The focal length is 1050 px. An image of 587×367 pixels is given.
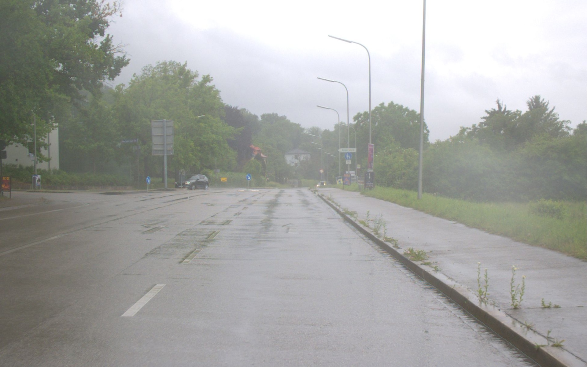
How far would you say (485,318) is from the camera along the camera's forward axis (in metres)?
10.5

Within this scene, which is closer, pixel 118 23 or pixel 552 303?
pixel 552 303

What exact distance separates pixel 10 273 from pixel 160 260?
118 inches

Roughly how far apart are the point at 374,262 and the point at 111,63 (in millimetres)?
40963

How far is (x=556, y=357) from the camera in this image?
313 inches

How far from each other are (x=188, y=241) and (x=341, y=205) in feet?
72.1

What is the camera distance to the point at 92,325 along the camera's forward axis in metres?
9.98

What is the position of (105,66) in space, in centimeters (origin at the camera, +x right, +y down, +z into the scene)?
(-1022, -617, 5745)

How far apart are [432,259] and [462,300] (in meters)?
4.13

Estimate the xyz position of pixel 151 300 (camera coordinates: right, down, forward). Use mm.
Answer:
(-1588, 1352, 11844)

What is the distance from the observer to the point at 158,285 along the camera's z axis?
13.6 metres

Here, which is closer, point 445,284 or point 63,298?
point 63,298

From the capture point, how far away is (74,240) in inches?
844

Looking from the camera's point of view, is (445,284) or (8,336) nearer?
(8,336)

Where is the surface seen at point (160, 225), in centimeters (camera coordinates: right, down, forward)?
(-338, 118, 2695)

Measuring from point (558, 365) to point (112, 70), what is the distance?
51.6 meters

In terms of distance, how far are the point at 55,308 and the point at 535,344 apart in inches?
204

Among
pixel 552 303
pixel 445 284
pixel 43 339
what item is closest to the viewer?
pixel 43 339

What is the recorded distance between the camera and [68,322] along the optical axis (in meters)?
10.1

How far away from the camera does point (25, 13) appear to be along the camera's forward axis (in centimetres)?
4026

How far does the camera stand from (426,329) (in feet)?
32.8

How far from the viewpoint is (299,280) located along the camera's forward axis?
46.8 ft

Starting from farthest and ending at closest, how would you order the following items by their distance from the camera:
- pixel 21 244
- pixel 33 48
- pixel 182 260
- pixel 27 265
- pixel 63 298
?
pixel 33 48 → pixel 21 244 → pixel 182 260 → pixel 27 265 → pixel 63 298
